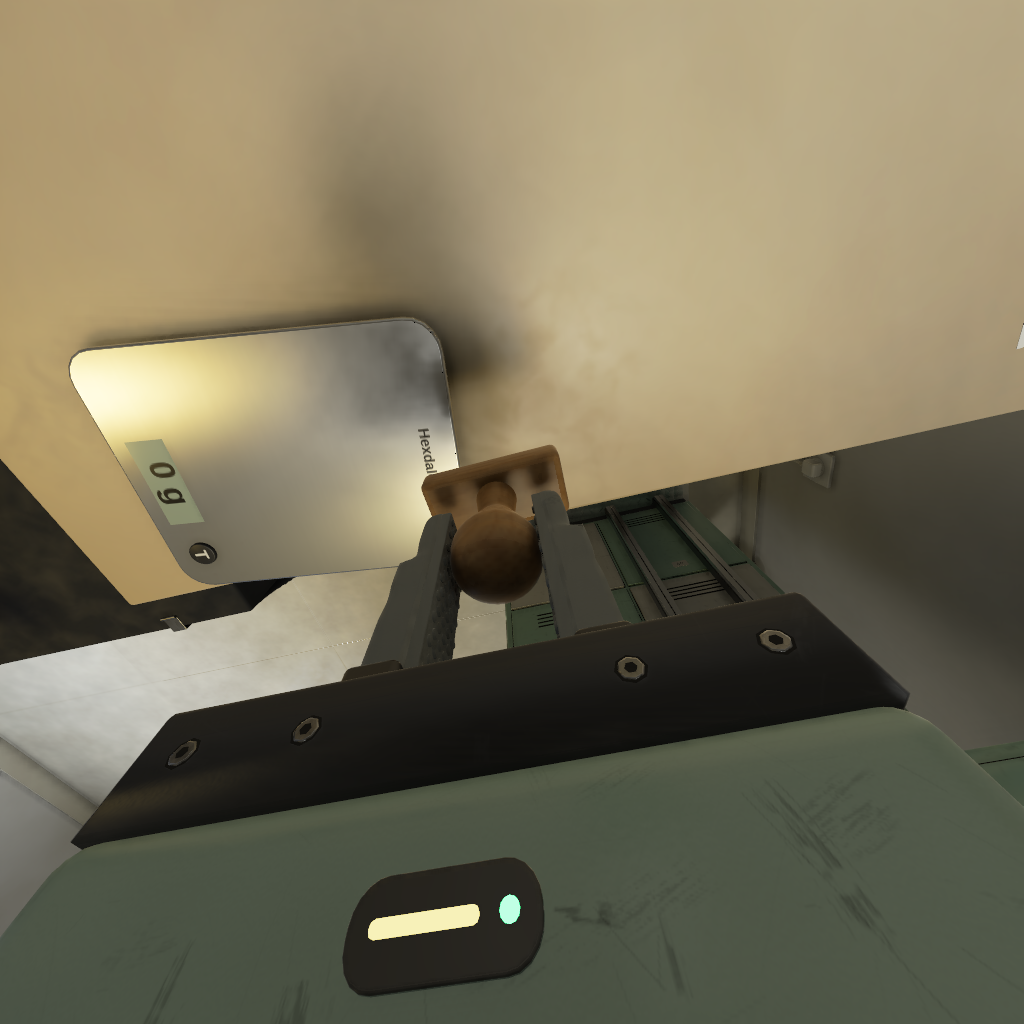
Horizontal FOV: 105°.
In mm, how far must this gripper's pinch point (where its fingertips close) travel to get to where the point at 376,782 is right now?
107

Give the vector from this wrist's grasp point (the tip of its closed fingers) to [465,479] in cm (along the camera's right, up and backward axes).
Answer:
(-1.4, 1.9, -1.3)

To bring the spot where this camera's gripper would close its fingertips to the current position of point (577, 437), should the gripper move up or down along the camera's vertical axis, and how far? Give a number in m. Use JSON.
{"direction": "up", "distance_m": 0.058}

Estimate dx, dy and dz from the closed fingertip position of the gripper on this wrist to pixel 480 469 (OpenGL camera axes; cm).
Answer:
(-0.8, 2.3, -1.4)

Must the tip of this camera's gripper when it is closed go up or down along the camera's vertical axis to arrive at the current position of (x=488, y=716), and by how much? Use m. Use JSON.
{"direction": "down", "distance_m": 0.024}

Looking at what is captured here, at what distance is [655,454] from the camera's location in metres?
0.284

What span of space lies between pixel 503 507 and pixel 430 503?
0.149 feet

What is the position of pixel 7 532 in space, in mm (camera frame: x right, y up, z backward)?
(-660, -27, -506)

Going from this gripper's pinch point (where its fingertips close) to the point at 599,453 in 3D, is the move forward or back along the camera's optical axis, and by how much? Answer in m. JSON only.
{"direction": "forward", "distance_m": 0.129}

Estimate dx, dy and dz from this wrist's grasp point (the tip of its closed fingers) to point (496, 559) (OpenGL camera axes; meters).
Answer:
(0.001, -0.009, 0.036)

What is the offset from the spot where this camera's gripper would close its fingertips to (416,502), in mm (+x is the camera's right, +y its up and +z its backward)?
(-61, 12, -120)

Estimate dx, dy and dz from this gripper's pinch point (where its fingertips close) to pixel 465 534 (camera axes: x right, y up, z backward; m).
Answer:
(-0.009, -0.002, 0.031)

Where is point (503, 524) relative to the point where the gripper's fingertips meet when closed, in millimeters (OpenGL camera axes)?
(3, 1, 32)

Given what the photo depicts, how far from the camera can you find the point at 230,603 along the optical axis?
0.575 meters

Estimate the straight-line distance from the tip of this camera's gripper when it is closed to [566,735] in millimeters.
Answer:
106

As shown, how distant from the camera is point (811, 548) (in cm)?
105.4

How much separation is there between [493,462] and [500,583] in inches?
2.69

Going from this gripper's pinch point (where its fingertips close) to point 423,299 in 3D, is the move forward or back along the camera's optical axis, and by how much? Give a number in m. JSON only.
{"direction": "forward", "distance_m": 0.079}

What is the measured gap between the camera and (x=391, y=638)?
0.092 m
